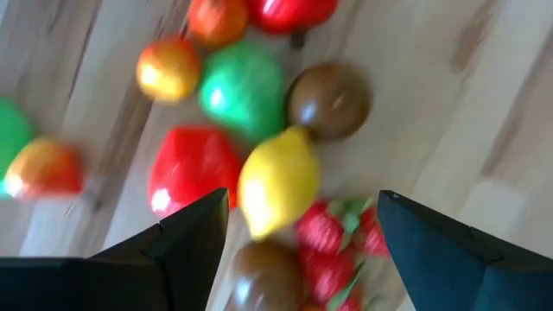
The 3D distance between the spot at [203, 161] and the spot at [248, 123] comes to 0.034 meters.
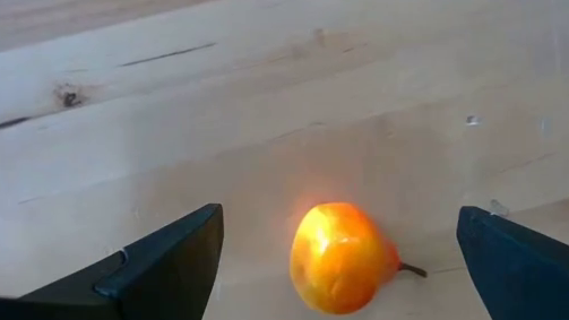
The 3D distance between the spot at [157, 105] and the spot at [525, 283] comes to 0.106 meters.
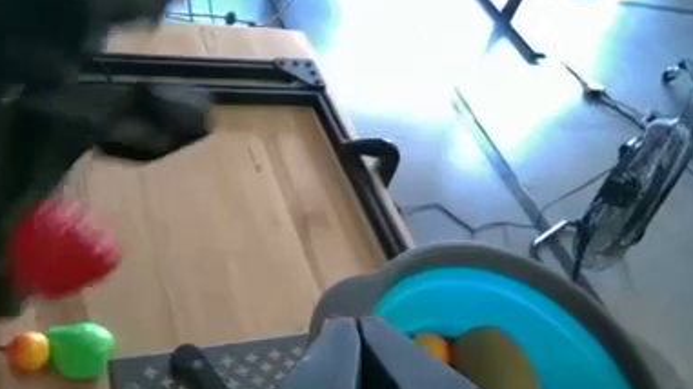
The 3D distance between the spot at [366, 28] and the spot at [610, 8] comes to 2.156 meters.
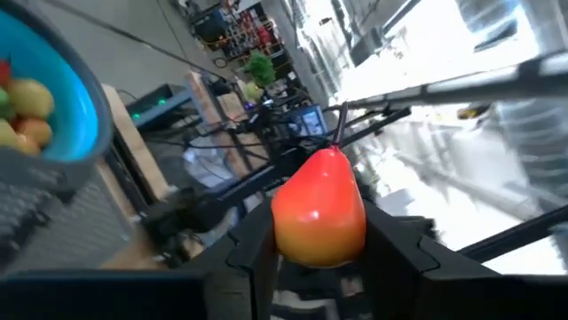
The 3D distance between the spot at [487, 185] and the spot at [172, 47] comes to 4.292 meters.
